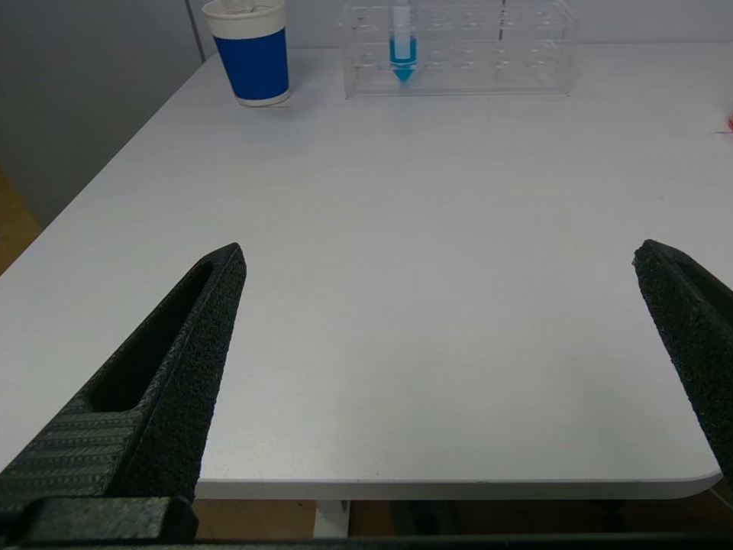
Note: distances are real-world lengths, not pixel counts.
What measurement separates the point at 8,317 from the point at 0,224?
1895mm

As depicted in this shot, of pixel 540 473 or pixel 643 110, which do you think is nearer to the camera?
pixel 540 473

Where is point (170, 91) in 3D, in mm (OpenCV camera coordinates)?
(-313, -295, 814)

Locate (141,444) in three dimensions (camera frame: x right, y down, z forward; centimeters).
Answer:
(-3.3, 2.5, 7.5)

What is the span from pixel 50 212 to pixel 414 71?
0.848m

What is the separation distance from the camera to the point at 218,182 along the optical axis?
1.367 ft

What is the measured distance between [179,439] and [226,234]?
0.291 meters

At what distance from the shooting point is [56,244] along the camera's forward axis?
0.372 m

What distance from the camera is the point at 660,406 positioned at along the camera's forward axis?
0.229 m

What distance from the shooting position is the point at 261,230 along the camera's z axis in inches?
14.35

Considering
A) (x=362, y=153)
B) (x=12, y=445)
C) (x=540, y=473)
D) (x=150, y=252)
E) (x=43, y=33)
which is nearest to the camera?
(x=540, y=473)

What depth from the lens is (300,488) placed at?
8.84 inches

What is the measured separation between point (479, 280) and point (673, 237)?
0.463 ft

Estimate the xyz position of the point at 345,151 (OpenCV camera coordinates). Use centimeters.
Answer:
(-1.8, -11.0, 44.1)

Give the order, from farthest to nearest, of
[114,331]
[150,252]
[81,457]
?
[150,252]
[114,331]
[81,457]

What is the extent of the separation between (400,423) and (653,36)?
2.142 feet

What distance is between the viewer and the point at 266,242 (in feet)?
1.159

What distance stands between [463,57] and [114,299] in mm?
425

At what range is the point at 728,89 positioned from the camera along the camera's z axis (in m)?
0.484

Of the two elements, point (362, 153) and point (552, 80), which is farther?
point (552, 80)

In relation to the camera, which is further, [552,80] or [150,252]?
[552,80]

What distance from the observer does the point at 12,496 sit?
0.220 feet

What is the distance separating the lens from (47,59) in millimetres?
802
